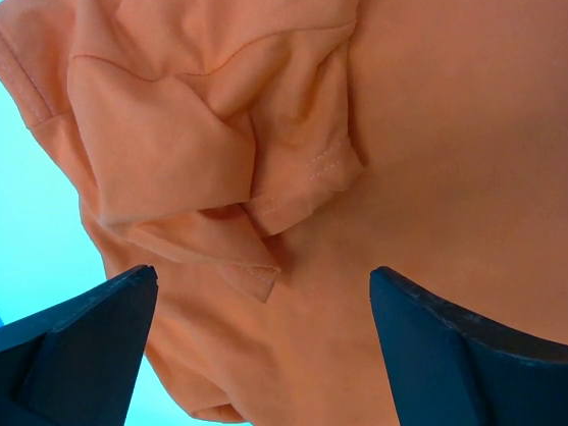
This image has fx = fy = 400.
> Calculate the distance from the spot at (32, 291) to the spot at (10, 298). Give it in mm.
49 millimetres.
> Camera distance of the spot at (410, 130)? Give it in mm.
169 millimetres.
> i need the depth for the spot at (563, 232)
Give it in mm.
159 millimetres.
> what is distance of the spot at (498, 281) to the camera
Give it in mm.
177 millimetres.
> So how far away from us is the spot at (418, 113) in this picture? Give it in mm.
166 millimetres.
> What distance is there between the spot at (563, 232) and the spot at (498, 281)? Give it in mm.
33 millimetres.
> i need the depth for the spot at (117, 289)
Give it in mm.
115 millimetres.
